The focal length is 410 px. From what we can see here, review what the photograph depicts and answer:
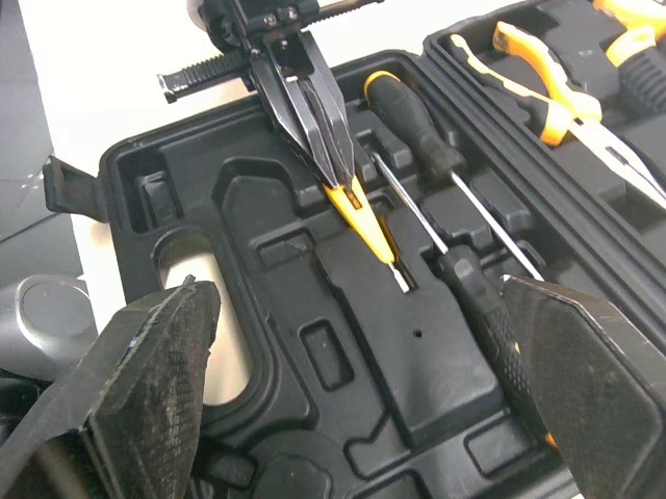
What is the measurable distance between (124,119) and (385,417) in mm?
255

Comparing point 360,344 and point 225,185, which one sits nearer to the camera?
point 360,344

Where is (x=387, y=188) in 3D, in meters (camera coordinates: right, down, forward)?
(0.028, -0.033, 0.211)

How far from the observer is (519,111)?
0.706ft

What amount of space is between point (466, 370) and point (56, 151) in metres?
0.276

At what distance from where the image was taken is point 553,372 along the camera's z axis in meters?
0.081

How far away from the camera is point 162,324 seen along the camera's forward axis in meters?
0.069

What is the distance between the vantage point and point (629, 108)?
0.742 feet

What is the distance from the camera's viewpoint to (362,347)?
16.5 centimetres

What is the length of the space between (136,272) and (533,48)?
0.248 meters

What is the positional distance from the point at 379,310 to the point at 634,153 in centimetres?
15.3

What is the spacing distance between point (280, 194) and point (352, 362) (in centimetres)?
9.6

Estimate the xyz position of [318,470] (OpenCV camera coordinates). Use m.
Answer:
(-0.005, 0.075, 0.140)

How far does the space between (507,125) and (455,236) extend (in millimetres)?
70

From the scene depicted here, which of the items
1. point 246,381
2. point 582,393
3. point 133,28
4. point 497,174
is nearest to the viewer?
point 582,393

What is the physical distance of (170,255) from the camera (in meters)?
0.188

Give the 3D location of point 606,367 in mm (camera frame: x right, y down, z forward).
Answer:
(44, 19, 65)

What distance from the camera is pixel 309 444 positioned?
0.481 ft

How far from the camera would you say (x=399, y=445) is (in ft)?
0.482

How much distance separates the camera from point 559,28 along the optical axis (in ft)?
0.813

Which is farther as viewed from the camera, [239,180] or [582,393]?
[239,180]

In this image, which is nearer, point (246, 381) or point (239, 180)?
point (246, 381)

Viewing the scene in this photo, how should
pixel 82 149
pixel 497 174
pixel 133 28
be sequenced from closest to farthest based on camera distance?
pixel 497 174, pixel 82 149, pixel 133 28
